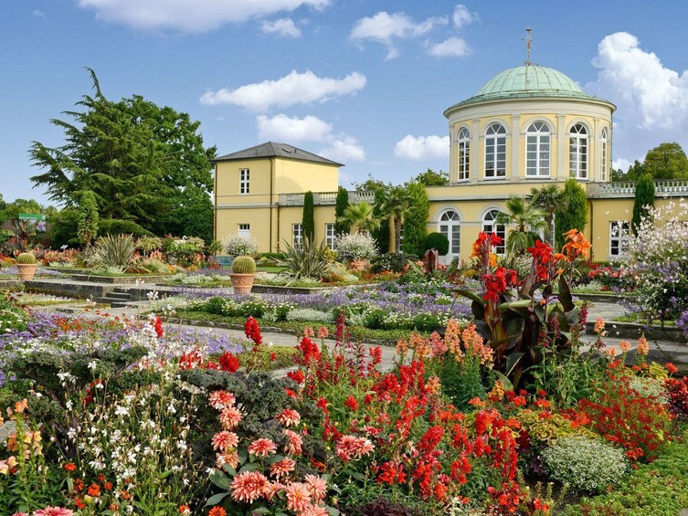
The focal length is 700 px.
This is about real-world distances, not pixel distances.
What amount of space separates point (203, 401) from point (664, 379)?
4.72m

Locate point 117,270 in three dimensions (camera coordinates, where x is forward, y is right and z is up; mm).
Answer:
(22619, -7360, -416)

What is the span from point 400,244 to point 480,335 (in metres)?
28.2

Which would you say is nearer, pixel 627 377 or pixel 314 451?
pixel 314 451

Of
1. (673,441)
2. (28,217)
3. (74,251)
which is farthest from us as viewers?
(28,217)

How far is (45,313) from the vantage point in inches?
415

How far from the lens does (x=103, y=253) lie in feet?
78.8

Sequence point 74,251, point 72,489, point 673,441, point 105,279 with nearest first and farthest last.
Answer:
point 72,489
point 673,441
point 105,279
point 74,251

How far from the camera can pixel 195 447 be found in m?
3.48

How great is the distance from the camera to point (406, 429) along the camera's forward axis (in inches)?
147

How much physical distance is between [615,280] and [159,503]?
1777cm

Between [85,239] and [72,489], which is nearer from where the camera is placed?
[72,489]

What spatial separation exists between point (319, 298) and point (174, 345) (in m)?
10.1

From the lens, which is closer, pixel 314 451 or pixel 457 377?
pixel 314 451

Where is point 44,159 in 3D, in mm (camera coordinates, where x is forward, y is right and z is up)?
(41930, -18043, 5940)

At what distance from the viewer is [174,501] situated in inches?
130

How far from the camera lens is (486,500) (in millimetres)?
3651

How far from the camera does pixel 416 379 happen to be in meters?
4.48

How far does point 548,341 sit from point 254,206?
34525 millimetres

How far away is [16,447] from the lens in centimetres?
347

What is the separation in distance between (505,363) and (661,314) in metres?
3.93

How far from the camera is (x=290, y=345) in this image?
995 cm

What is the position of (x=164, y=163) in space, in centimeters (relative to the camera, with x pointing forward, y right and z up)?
(4498, -1157, 614)
